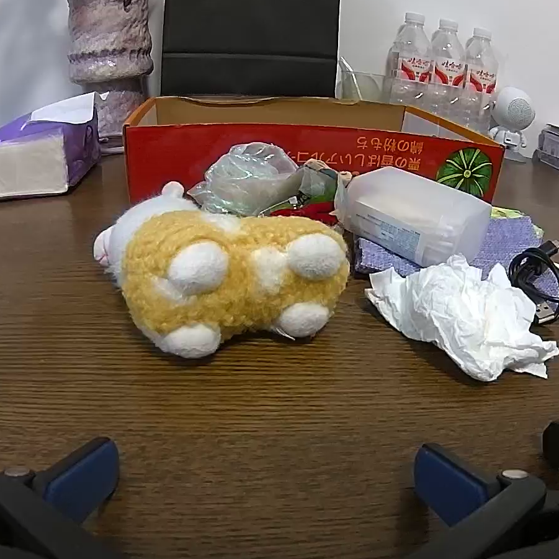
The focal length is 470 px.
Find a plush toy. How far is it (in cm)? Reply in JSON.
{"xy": [200, 278], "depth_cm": 17.8}
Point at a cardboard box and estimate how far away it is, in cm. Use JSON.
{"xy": [172, 138], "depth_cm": 32.4}
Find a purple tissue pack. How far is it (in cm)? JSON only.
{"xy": [27, 158], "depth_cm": 37.6}
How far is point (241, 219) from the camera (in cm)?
20.3
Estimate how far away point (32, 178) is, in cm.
38.8
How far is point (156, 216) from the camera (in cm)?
19.8
